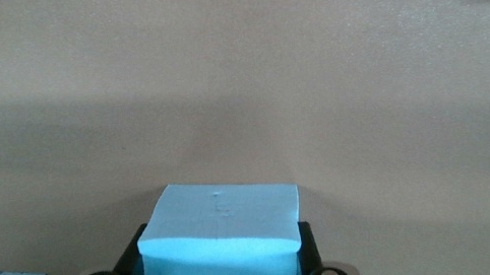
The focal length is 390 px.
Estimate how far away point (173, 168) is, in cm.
18.6
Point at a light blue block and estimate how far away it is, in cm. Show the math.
Position in the image: (220, 246)
Endpoints: (144, 262), (297, 262)
Size in pixels = 297 − 144 = 153 px
Real size ≈ 5.1 cm
Distance = focal length × real size / size in pixels = 390 × 5.1 / 153 = 13.0 cm
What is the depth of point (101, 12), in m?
0.180
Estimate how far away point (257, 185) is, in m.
0.183
